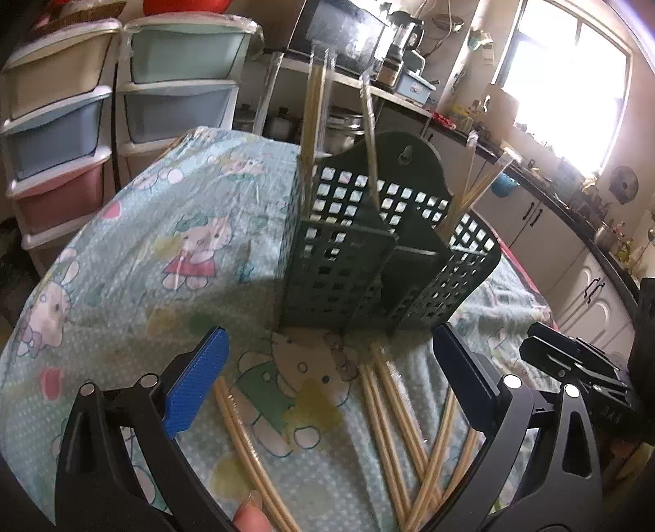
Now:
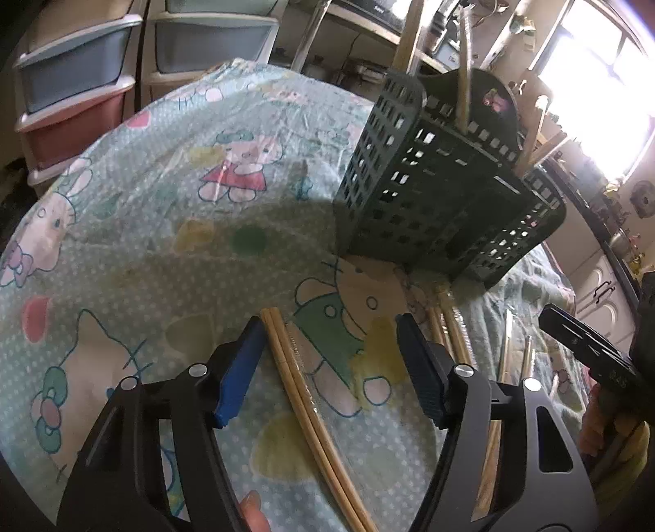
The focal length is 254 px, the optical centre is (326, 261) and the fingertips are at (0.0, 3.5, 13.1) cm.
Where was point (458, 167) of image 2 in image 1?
[355, 249]
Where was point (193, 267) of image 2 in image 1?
[160, 348]
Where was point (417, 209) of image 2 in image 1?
[330, 288]
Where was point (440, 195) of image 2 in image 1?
[347, 273]
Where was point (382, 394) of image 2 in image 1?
[312, 440]
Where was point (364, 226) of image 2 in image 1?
[288, 305]
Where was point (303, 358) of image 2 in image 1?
[243, 414]
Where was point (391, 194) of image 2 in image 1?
[302, 280]
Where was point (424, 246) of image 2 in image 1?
[349, 314]
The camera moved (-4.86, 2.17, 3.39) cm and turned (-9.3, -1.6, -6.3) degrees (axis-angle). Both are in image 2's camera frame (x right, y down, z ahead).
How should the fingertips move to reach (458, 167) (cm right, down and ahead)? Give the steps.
Match in image 1: (355, 249)
Lens distortion: too large to triangulate
Depth by eye: about 11.9 cm
Right of the camera: about 7.2 cm
Down from the camera: about -5.2 cm
From the fingertips = (right, down, depth) - fingertips = (7.2, -5.2, 11.9) - (0.0, 3.5, 13.1) = (7.2, -8.7, -1.2) cm
Would closing now pinch that exact spot? no
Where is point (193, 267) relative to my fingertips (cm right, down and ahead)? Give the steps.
Match in image 1: (160, 348)
Lens distortion: too large to triangulate
Depth by eye: about 12.8 cm
Right of the camera: about -7.5 cm
Down from the camera: about 0.4 cm
From the fingertips = (right, down, depth) - fingertips = (-7.5, 0.4, 12.8) - (0.0, 3.5, 13.1) = (-7.5, -3.1, -0.3) cm
Would closing now pinch that exact spot? no
